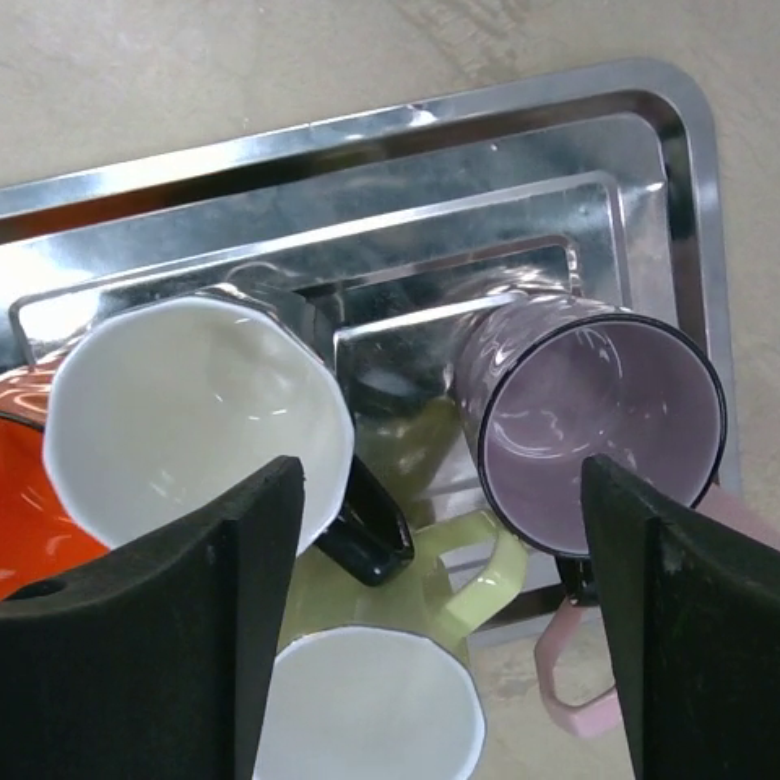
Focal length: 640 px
Q: Coming at the purple cup from the side nearest the gripper: is that from the left or right in the image?
A: left
Q: Is the purple cup's pixel x-coordinate less than half the image width?
A: no
